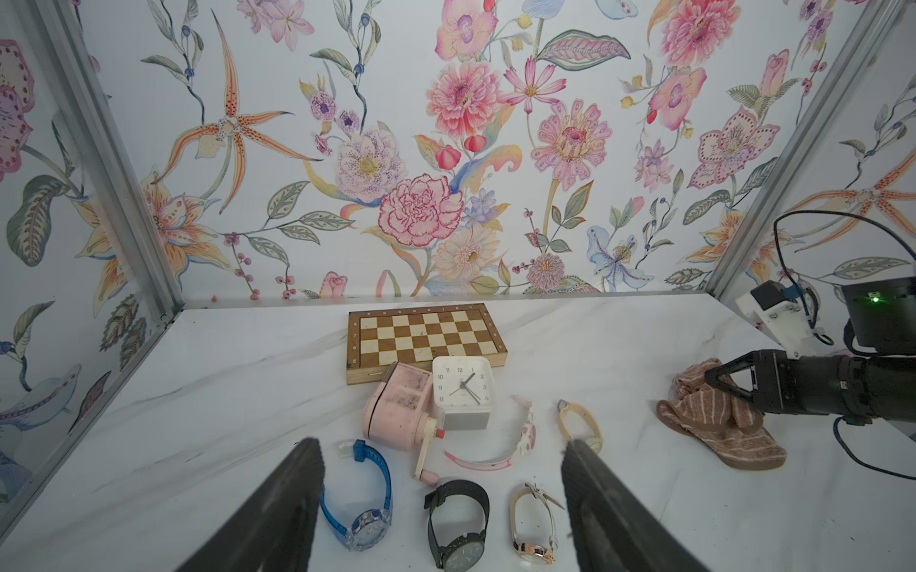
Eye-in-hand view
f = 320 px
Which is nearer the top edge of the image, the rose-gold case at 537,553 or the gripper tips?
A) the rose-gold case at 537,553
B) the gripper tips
B
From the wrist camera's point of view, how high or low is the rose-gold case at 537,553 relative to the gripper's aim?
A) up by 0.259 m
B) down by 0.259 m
B
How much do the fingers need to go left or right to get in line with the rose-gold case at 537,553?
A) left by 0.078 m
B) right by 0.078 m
B
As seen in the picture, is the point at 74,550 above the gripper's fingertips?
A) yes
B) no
B
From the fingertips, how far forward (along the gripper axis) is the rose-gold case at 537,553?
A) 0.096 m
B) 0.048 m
A
